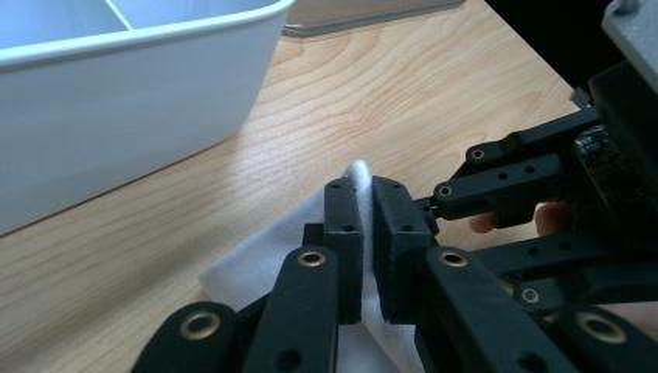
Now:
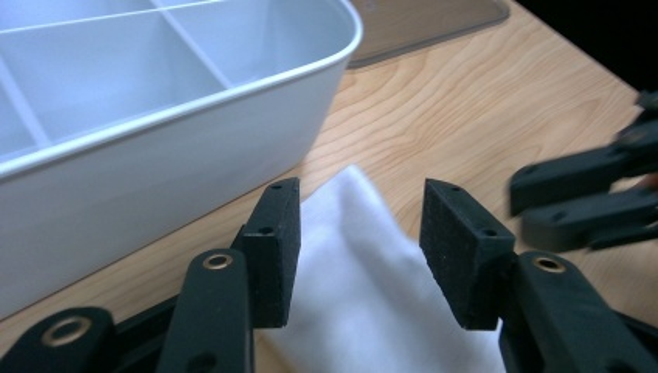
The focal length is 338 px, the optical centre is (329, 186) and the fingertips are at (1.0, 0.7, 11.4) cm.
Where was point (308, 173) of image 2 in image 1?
[243, 147]
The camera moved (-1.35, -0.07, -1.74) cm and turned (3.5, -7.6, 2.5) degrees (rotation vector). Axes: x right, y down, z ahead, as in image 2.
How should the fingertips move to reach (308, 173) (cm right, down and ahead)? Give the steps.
In image 1: (243, 147)
Lens distortion: small
Corrected for the turn = (243, 147) rotated by (-3.5, 7.6, -2.5) degrees = (289, 171)
Parallax in x = 289 − 308 = -19 px
Pixels from centre = 289 − 329 = -40 px
Depth = (focal length × move right − pixels from centre × move ahead) ÷ parallax = (338 × (-1.35) − (-40) × (-1.74)) ÷ (-19) = (-456.3 − 69.6) ÷ (-19) = -525.9 ÷ (-19) = 27.7 cm
Right of the camera = (x − centre x) × depth ÷ focal length = (308 − 329) × 27.7 ÷ 338 = -1.7 cm
Down from the camera = (y − centre y) × depth ÷ focal length = (173 − 186) × 27.7 ÷ 338 = -1.1 cm
Offset = (right, down, depth) − fingertips = (-1.7, -1.1, 27.7) − (1.0, 0.7, 11.4) = (-2.7, -1.8, 16.3) cm
Would closing now pinch that exact spot? no
